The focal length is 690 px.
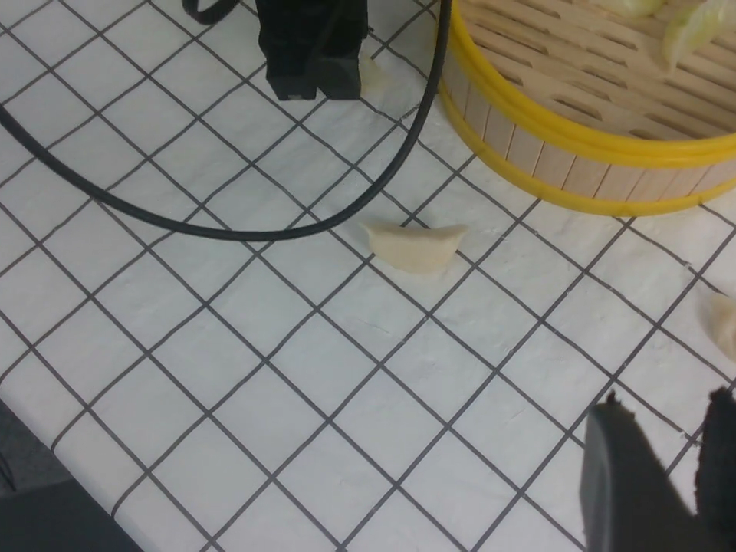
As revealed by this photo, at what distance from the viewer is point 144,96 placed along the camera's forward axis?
47.2 cm

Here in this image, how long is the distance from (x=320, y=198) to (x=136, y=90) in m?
0.155

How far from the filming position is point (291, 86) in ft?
1.186

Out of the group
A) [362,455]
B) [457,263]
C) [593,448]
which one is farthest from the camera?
[457,263]

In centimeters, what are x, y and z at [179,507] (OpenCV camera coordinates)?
(-9.4, 11.6, 35.2)

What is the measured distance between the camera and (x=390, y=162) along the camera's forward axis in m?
0.428

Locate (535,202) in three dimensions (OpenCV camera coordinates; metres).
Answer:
(0.099, -0.044, 0.409)

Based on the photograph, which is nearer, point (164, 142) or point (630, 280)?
point (630, 280)

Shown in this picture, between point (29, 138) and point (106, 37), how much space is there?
99mm

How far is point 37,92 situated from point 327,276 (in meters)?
0.242

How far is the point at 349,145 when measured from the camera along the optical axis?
1.433 ft

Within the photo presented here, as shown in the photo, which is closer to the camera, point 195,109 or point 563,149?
point 563,149

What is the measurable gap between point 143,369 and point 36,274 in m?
0.092

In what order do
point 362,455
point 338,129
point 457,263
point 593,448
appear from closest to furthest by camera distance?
point 593,448, point 362,455, point 457,263, point 338,129

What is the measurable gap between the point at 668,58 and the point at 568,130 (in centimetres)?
10.7

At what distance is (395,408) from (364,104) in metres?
0.200

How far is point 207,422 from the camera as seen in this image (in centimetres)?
36.9

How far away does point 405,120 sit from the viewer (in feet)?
1.442

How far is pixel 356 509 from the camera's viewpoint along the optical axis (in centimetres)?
34.2

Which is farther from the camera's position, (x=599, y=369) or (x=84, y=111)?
(x=84, y=111)

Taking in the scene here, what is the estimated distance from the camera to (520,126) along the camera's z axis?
36.8 cm

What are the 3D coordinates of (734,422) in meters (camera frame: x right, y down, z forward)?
(0.052, 0.021, 0.097)

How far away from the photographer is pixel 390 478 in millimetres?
347
